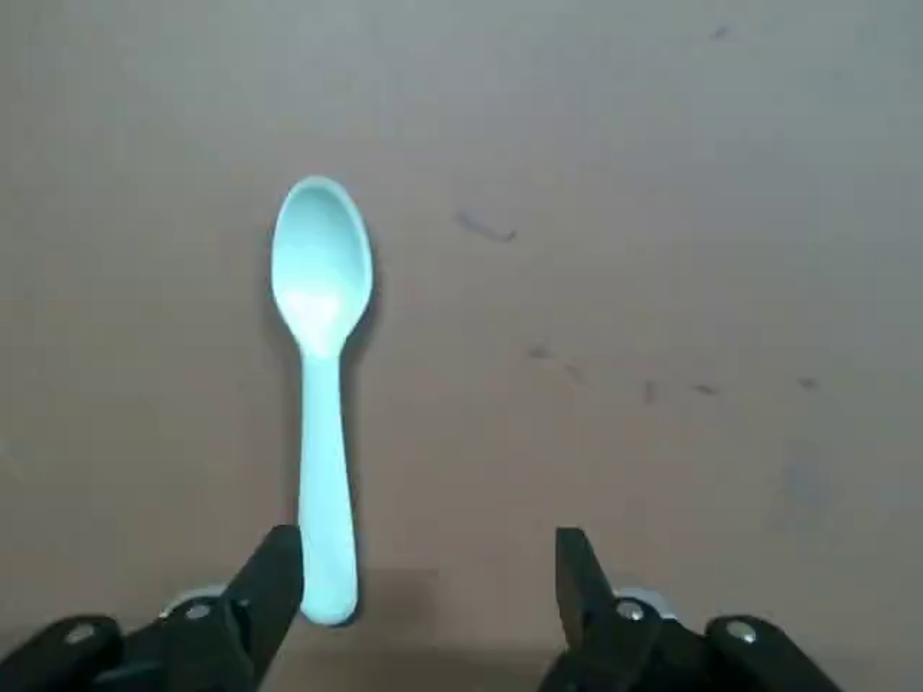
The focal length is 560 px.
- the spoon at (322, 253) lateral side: left
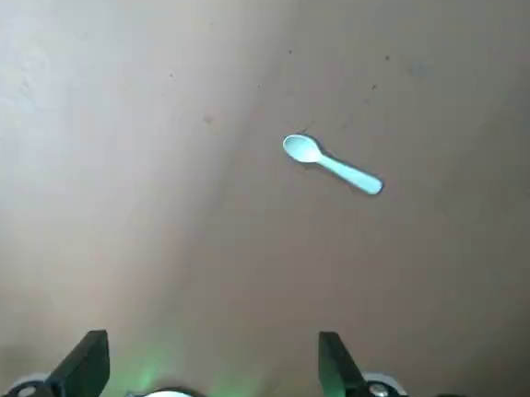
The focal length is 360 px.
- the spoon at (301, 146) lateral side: right
